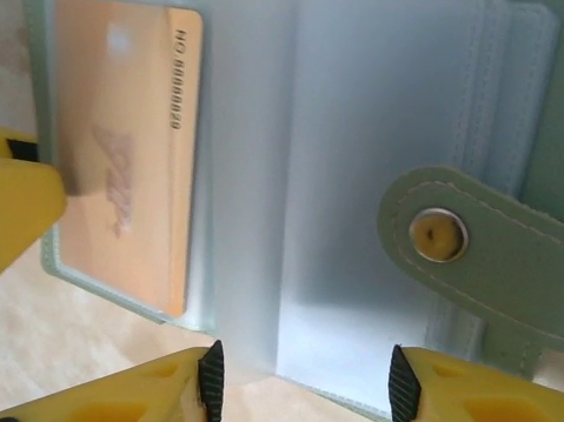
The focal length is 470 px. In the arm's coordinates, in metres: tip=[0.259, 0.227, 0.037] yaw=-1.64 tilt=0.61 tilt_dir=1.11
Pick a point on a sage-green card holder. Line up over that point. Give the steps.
Sage-green card holder: pixel (529, 269)
Going straight down, the gripper lands at: (346, 331)
Gap right in the image ≈ 0.036 m
Gap up in the image ≈ 0.025 m
Image right, in the arm's axes = (cos(yaw), sin(yaw)) = (cos(-1.64), sin(-1.64)) = (-0.069, -0.998)
Image up, in the arm's axes = (-sin(yaw), cos(yaw)) = (0.998, -0.069)
Move = gap right × image right + gap up × image up = 0.036 × (-0.069, -0.998) + 0.025 × (0.998, -0.069) = (0.022, -0.038) m
New position = tip + move = (0.259, 0.227) + (0.022, -0.038) = (0.281, 0.189) m
Distance to move = √(0.022² + (-0.038)²) = 0.044 m
Lined up already (within 0.02 m)? 0.044 ≥ 0.02, so no
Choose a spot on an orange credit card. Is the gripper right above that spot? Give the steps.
Orange credit card: pixel (126, 73)
Going straight down, the gripper lands at: (346, 331)
Gap right in the image ≈ -0.063 m
Gap up in the image ≈ 0.060 m
Image right, in the arm's axes = (cos(yaw), sin(yaw)) = (cos(-1.64), sin(-1.64)) = (-0.069, -0.998)
Image up, in the arm's axes = (-sin(yaw), cos(yaw)) = (0.998, -0.069)
Move = gap right × image right + gap up × image up = -0.063 × (-0.069, -0.998) + 0.060 × (0.998, -0.069) = (0.064, 0.059) m
New position = tip + move = (0.259, 0.227) + (0.064, 0.059) = (0.323, 0.286) m
Distance to move = √(0.064² + 0.059²) = 0.087 m
Lined up (within 0.02 m)? 0.087 ≥ 0.02, so no
